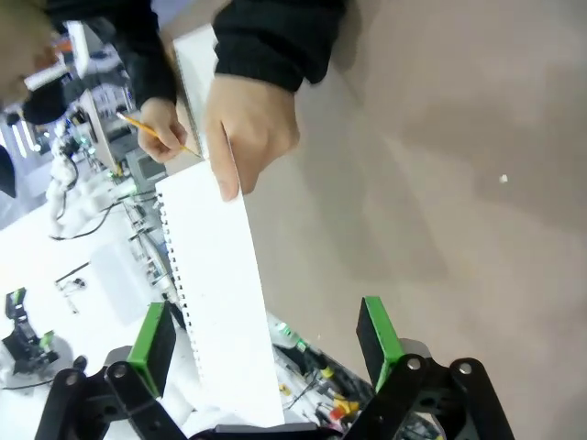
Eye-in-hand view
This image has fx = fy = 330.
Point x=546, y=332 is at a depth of 7.8 inches.
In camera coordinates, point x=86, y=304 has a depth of 86.8 inches.
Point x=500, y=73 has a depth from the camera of 6.1 inches.
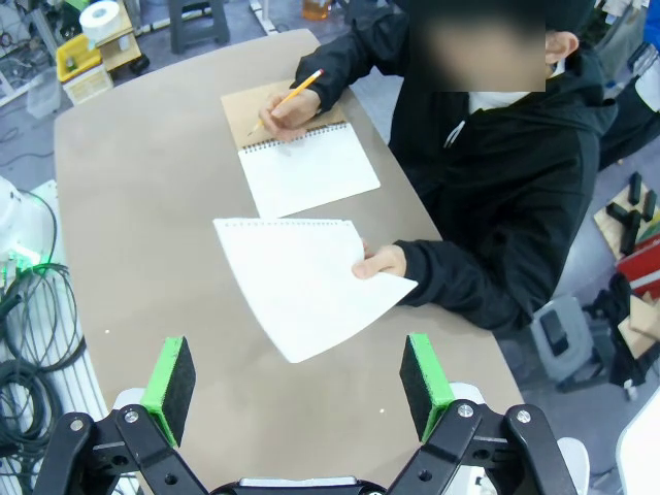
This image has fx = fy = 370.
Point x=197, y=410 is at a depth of 18.7 inches.
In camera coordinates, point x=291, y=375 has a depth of 20.0 inches.
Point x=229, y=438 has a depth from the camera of 18.4 inches.
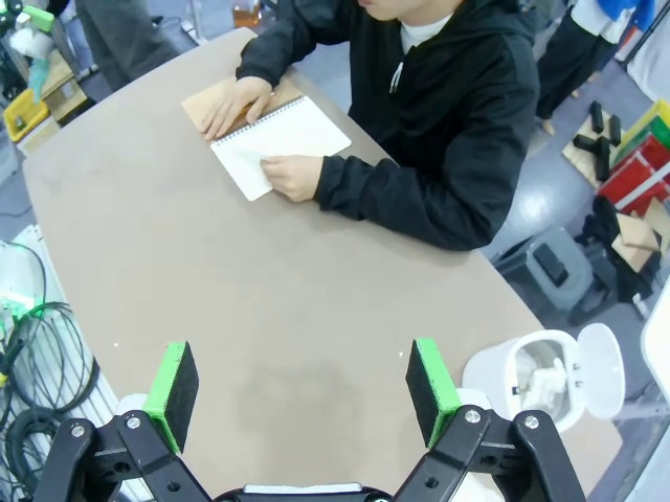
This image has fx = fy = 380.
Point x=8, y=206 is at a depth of 57.4 inches.
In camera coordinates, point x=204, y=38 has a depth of 71.7 inches.
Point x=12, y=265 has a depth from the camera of 21.5 inches.
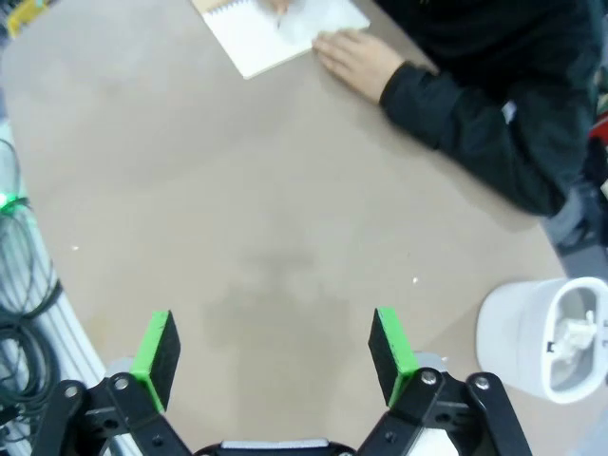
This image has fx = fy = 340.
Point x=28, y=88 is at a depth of 15.5 inches.
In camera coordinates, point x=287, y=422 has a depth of 14.3 inches.
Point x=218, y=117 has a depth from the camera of 16.0 inches.
